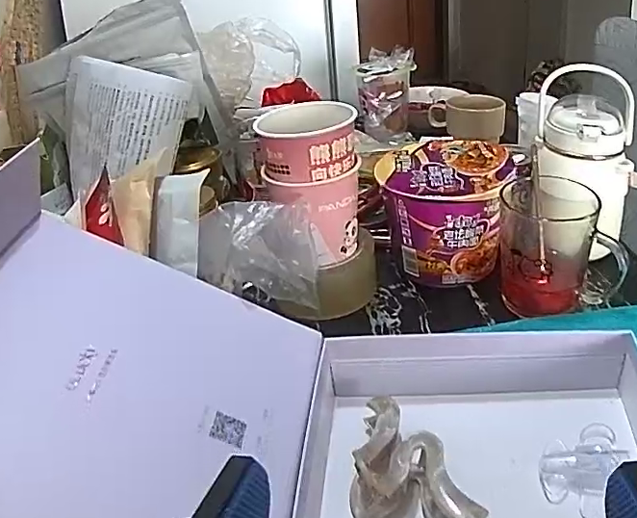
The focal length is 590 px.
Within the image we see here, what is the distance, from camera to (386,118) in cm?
79.0

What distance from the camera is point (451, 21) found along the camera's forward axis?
11.369 feet

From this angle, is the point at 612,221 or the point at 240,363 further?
the point at 612,221

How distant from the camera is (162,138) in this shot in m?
0.502

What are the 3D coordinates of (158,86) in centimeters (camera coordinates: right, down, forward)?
(-14.3, -14.9, 48.7)

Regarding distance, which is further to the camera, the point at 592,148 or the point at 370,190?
the point at 370,190

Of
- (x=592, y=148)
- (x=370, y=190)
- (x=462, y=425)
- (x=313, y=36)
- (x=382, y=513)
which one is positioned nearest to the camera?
(x=382, y=513)

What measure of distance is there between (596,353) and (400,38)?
11.862 ft

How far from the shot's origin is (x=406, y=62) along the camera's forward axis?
753mm

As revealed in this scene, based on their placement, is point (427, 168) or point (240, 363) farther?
point (427, 168)

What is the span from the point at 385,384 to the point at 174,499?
187 millimetres

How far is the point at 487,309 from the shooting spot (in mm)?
496

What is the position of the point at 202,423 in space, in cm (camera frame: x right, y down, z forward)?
(-6.2, 8.3, 29.4)

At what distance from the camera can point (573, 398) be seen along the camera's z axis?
37.6 cm

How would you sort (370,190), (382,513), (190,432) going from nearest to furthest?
(190,432), (382,513), (370,190)

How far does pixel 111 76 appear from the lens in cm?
49.4

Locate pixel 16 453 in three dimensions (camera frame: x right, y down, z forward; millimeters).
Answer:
(-143, 84, 238)

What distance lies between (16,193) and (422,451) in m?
0.288

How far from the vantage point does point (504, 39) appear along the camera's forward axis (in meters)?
2.969

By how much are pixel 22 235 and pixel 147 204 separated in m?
0.104

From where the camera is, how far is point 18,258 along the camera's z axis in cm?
32.7

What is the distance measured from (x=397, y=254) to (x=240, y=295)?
17.0 centimetres
